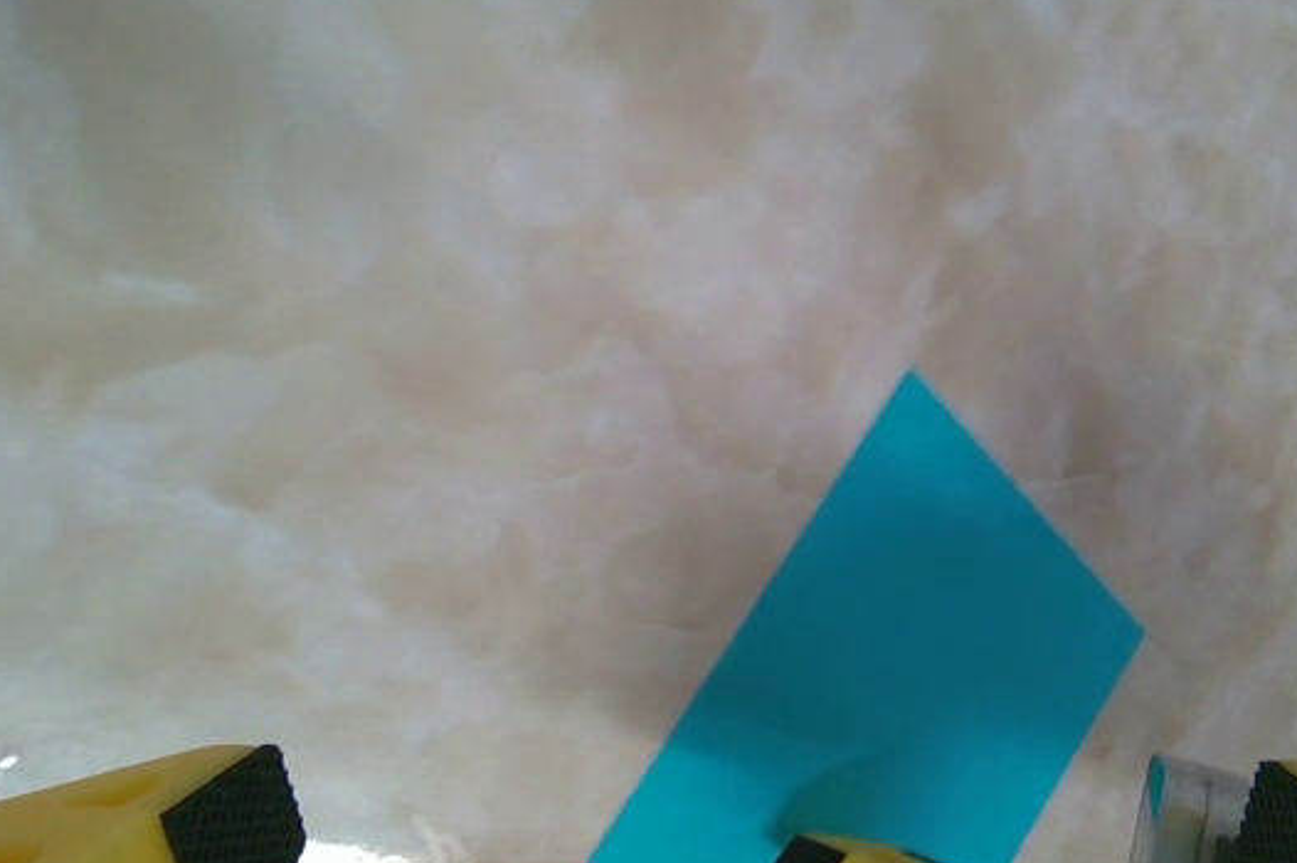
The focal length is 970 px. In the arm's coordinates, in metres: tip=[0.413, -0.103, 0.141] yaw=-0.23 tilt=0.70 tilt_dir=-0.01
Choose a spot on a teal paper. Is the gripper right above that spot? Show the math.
Teal paper: at (906, 696)
Where the gripper would land: (359, 471)
Gap right in the picture: about 0.155 m
Gap up in the picture: about -0.109 m
Picture right, in the arm's axes = (cos(yaw), sin(yaw)) = (cos(-0.23), sin(-0.23)) = (0.974, -0.228)
Picture up, in the arm's axes = (-sin(yaw), cos(yaw)) = (0.228, 0.974)
Move = gap right * picture right + gap up * picture up = 0.155 * (0.974, -0.228) + (-0.109) * (0.228, 0.974) = (0.126, -0.142) m
Target = tip + move = (0.413, -0.103) + (0.126, -0.142) = (0.539, -0.245) m
Length of the move = sqrt(0.126^2 + (-0.142)^2) = 0.190 m
Lined up (within 0.02 m)? 0.190 >= 0.02, so no
